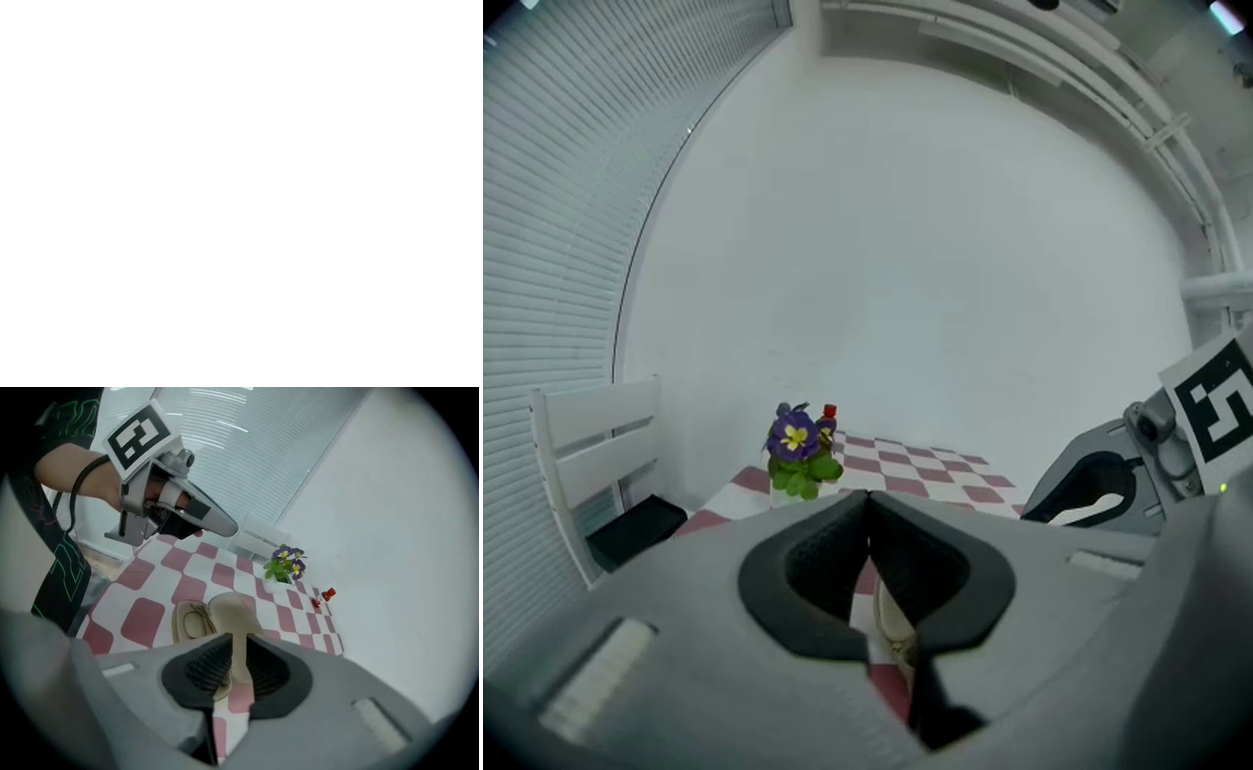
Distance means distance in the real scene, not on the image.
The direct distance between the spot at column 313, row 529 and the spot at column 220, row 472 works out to 71 centimeters.
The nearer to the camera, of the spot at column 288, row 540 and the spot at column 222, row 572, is the spot at column 222, row 572.
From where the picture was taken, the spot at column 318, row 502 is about 56 centimeters away.
